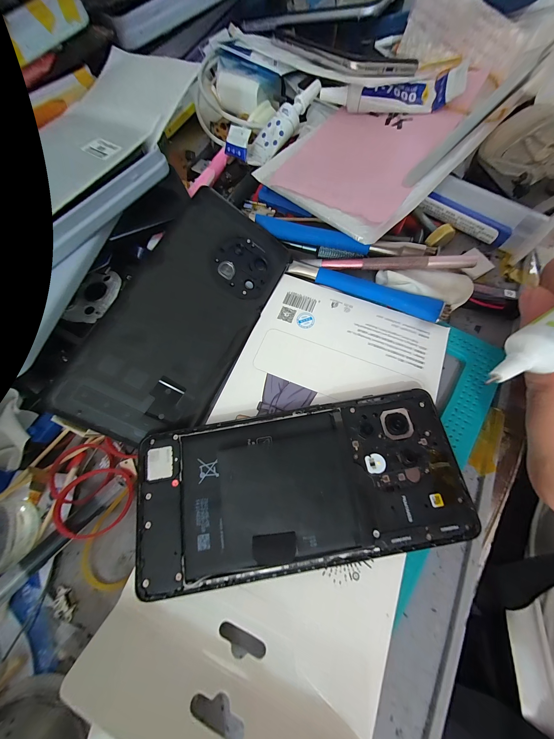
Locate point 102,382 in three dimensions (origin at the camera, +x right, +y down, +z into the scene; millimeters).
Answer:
(-95, 7, 129)

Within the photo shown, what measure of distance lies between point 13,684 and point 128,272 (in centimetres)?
22.5

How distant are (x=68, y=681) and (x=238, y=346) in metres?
0.15

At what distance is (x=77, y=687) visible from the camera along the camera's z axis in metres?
0.09

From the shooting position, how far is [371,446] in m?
0.12

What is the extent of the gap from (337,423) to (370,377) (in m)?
0.04

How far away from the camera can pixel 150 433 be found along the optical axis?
0.436ft

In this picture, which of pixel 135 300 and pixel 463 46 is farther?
pixel 463 46

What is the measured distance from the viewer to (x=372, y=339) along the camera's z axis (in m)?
0.15

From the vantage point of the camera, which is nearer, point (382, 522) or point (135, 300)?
point (382, 522)

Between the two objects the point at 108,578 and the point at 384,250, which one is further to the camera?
the point at 384,250

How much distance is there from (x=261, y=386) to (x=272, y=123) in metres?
0.22

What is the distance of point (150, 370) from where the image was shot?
0.449 feet

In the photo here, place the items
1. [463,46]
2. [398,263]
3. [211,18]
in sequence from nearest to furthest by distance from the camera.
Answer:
[398,263]
[463,46]
[211,18]

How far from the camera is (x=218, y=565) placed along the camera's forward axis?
109 millimetres

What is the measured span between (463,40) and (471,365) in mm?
260

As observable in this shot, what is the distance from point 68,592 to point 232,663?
0.09m

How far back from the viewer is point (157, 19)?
0.19 meters

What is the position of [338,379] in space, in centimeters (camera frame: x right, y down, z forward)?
(3.8, 0.6, 14.4)

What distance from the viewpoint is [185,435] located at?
12.8 cm

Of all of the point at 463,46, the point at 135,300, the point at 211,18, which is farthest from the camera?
the point at 211,18

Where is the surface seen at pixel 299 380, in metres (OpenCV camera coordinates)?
(0.014, 0.007, 0.145)

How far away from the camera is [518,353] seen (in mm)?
91
